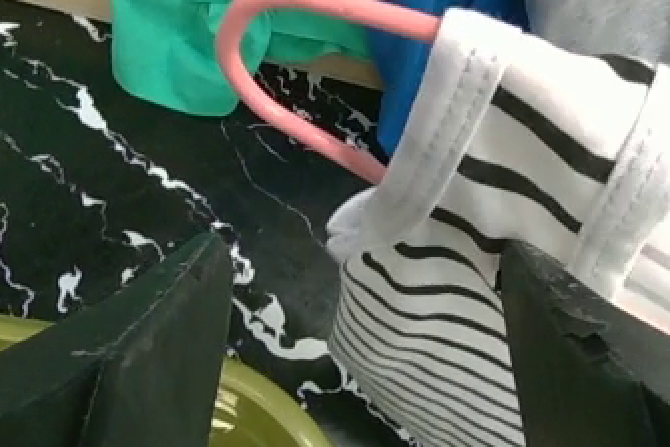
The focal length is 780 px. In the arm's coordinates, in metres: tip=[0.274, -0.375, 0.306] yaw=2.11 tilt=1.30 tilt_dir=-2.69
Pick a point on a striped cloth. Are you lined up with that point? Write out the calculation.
Striped cloth: at (587, 160)
Spot straight below the gripper: (259, 362)
Gap right in the picture ≈ 0.022 m
Gap up in the picture ≈ 0.006 m
Picture right, in the arm's axes = (cos(yaw), sin(yaw)) = (cos(2.11), sin(2.11)) = (-0.513, 0.858)
Picture up, in the arm's axes = (-sin(yaw), cos(yaw)) = (-0.858, -0.513)
Move = gap right · picture right + gap up · picture up = 0.022 · (-0.513, 0.858) + 0.006 · (-0.858, -0.513) = (-0.016, 0.016) m
Goal = tip + move = (0.274, -0.375) + (-0.016, 0.016) = (0.258, -0.359) m
Distance to move = √((-0.016)² + 0.016²) = 0.023 m
Lined up (within 0.02 m)? 0.023 ≥ 0.02, so no
